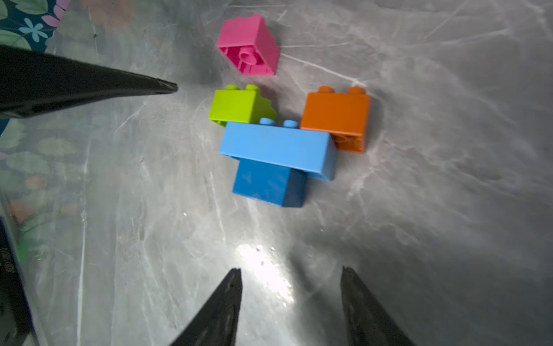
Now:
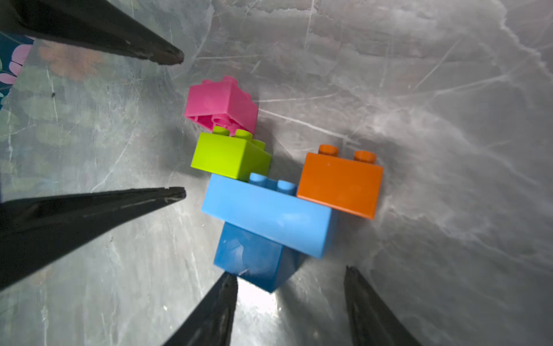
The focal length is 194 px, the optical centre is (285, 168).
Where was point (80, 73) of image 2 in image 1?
[120, 17]
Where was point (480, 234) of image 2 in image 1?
[458, 163]
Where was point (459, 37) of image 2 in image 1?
out of view
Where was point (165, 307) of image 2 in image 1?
[185, 213]
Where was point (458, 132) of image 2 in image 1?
[455, 78]
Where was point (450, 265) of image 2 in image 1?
[428, 186]
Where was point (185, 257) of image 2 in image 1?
[204, 176]
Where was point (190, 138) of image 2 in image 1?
[216, 78]
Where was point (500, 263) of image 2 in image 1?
[469, 186]
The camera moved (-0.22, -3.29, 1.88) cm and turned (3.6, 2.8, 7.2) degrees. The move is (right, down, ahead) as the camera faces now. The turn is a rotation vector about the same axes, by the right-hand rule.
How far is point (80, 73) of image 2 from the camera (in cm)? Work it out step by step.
In image 1: (120, 17)
Lens distortion: small, but non-square pixels can throw off triangulation
Depth by eye: about 23.5 cm
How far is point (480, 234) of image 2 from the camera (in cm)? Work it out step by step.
In image 1: (458, 163)
Lens distortion: small
Without the rotation = (458, 163) rotated by (-3.6, -2.8, -7.2) degrees = (440, 155)
Parallax in y = 155 - 234 = -79 px
Pixels from centre = 155 - 168 = -13 px
Depth = (focal length * move down - pixels from centre * move ahead) / parallax = (194 * (-3.29) - (-13) * 1.88) / (-79) = (-638.26 - (-24.44)) / (-79) = -613.82 / (-79) = 7.8 cm
